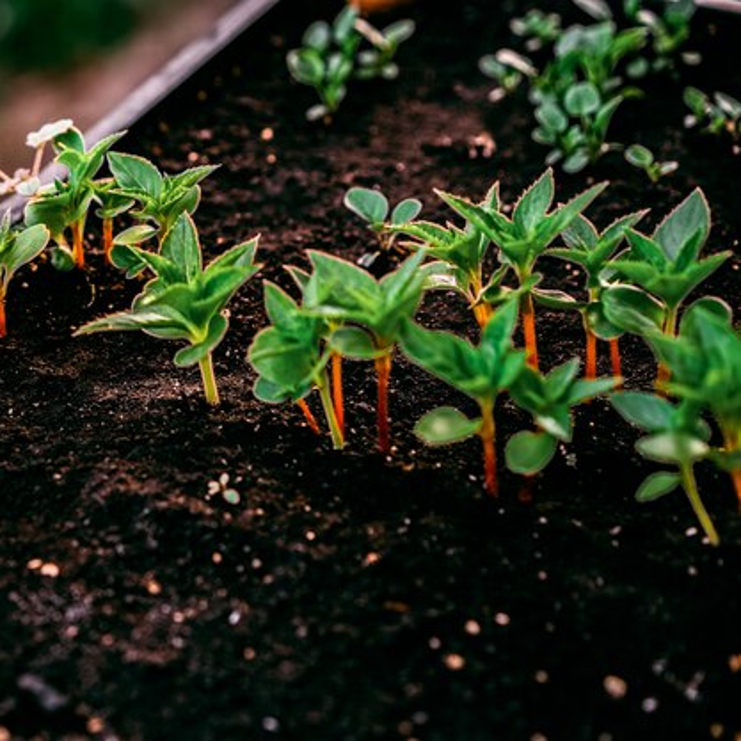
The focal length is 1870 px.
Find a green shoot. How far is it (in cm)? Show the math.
Position in the image: (365, 315)
Endpoints: (350, 263), (388, 452)
Span in the image = sqrt((388 - 350)**2 + (452 - 263)**2) = 193 px
True span ~ 4.9 cm
Depth = focal length * true span / span in the image = 1870 * 4.9 / 193 = 47.5 cm
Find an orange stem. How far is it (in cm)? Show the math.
Position in the image: (384, 402)
Endpoints: (382, 356), (384, 454)
Span in the image = sqrt((384 - 382)**2 + (454 - 356)**2) = 98 px
True span ~ 2.6 cm
Depth = focal length * true span / span in the image = 1870 * 2.6 / 98 = 49.6 cm
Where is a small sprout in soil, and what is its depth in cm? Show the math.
Position in the image: (526, 242)
Endpoints: (530, 185), (533, 366)
Span in the image = sqrt((533 - 530)**2 + (366 - 185)**2) = 181 px
True span ~ 5.0 cm
Depth = focal length * true span / span in the image = 1870 * 5.0 / 181 = 51.7 cm
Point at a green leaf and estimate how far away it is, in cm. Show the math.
Position in the image: (672, 448)
Endpoints: (637, 446), (709, 450)
Span in the image = sqrt((709 - 637)**2 + (450 - 446)**2) = 72 px
True span ~ 1.8 cm
Depth = focal length * true span / span in the image = 1870 * 1.8 / 72 = 46.8 cm
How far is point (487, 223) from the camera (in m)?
0.512
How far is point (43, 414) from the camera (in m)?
0.538
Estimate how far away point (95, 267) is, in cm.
60.6
